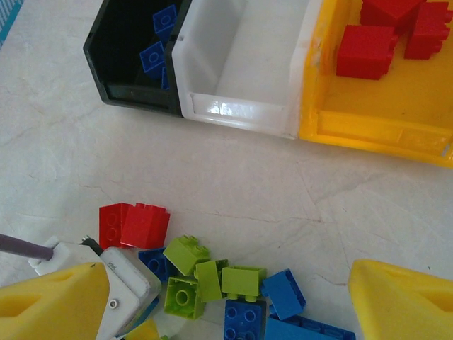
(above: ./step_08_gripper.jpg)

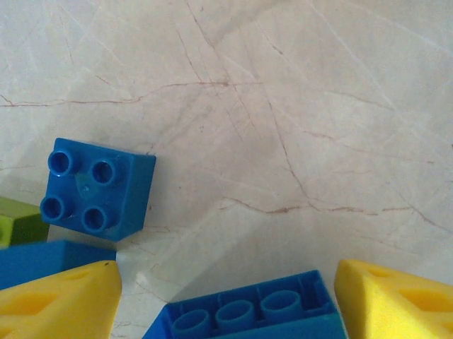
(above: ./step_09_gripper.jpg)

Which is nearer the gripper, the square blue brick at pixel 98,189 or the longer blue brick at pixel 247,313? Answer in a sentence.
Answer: The longer blue brick sits closer.
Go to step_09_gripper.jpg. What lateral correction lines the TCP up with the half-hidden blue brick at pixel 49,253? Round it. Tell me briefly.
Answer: Best guess: 2 inches to the left.
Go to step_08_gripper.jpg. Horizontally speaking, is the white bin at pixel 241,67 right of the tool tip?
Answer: yep
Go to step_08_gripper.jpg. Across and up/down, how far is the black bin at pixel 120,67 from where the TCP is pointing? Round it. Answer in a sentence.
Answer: Move 5 inches to the left and 1 inch up.
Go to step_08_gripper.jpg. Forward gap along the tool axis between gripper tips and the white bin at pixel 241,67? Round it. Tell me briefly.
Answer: Close to 10 inches.
